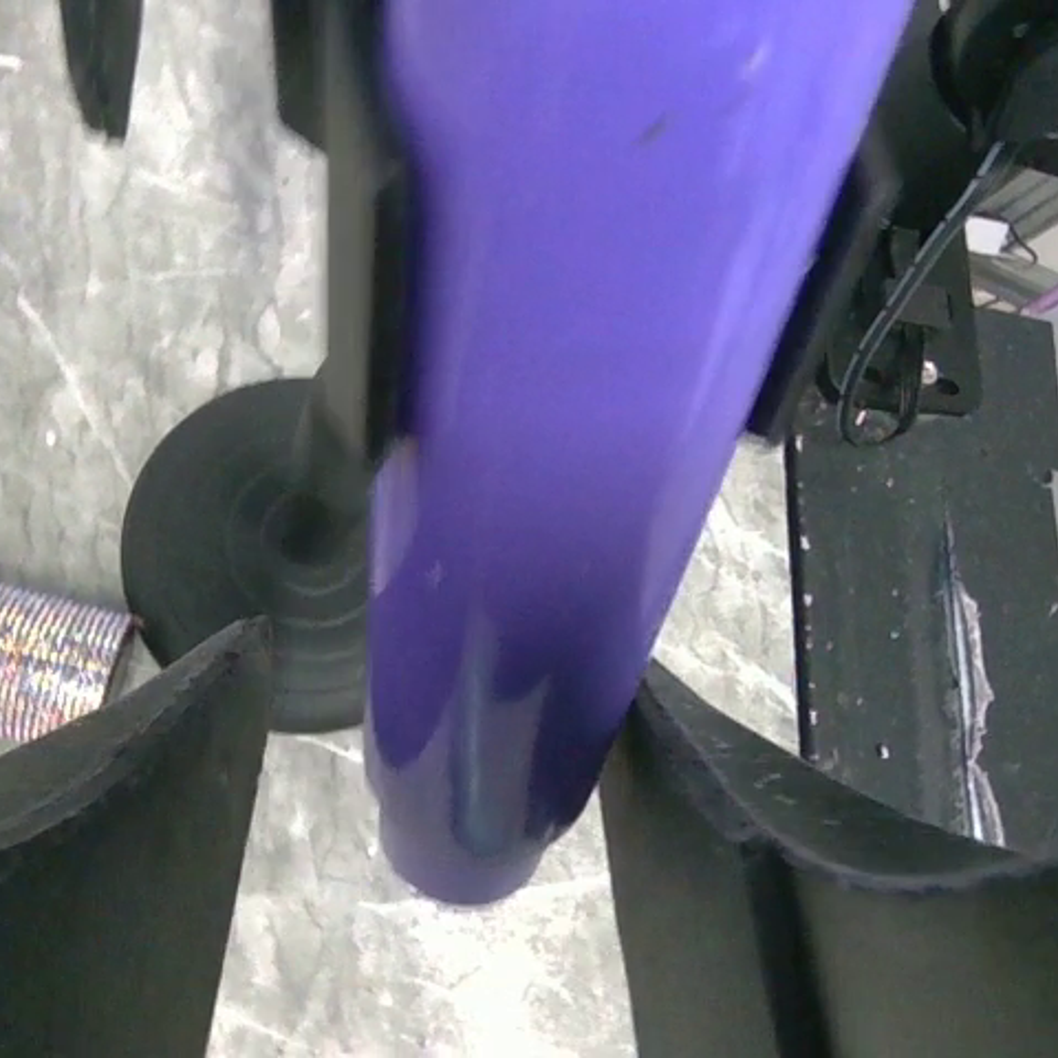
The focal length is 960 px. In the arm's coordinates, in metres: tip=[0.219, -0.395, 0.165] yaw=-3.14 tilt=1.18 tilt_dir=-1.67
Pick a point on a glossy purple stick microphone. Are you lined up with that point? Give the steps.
Glossy purple stick microphone: at (631, 131)
Where the gripper would land if it went straight down: (430, 646)
Gap right in the picture ≈ -0.008 m, ignoring height (the point only appears right of the landing spot because of the viewpoint)
Gap up in the picture ≈ 0.013 m
Picture right, in the arm's axes = (cos(yaw), sin(yaw)) = (cos(-3.14), sin(-3.14)) = (-1.000, -0.002)
Picture up, in the arm's axes = (-sin(yaw), cos(yaw)) = (0.002, -1.000)
Move = gap right · picture right + gap up · picture up = -0.008 · (-1.000, -0.002) + 0.013 · (0.002, -1.000) = (0.008, -0.013) m
Target = tip + move = (0.219, -0.395) + (0.008, -0.013) = (0.227, -0.408) m
Distance to move = √(0.008² + (-0.013)²) = 0.015 m
Lined up (within 0.02 m)? 0.015 < 0.02, so yes
